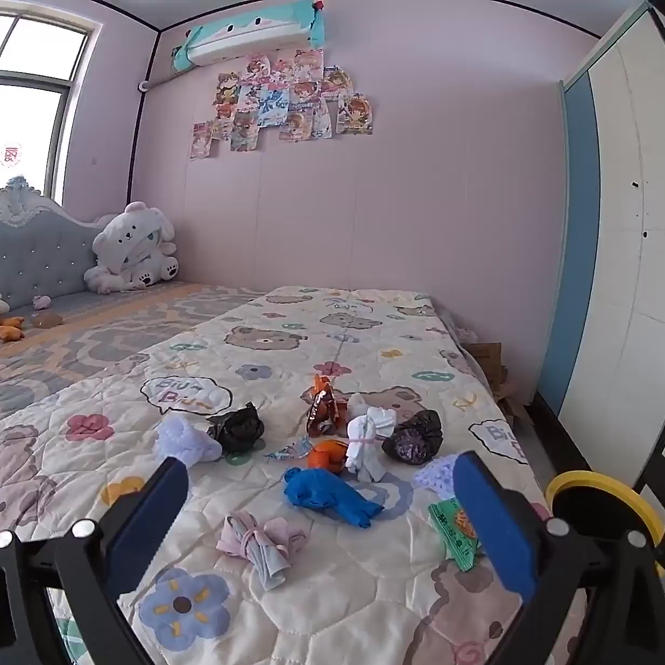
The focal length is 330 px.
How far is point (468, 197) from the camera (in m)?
1.497
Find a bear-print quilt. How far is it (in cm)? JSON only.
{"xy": [320, 603], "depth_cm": 21.1}
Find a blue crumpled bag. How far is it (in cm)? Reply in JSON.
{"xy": [327, 496], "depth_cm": 31.1}
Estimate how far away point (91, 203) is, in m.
1.728
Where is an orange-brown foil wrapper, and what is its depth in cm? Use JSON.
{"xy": [324, 412], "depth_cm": 48.5}
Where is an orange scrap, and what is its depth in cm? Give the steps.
Pixel: (327, 455)
Endpoints: (310, 450), (345, 459)
Size in the image = sqrt((345 - 310)**2 + (459 - 450)**2) = 36 px
Real size ~ 4.5 cm
Depth = focal length * real size / size in the image = 330 * 4.5 / 36 = 41.2 cm
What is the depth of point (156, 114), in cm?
176.1
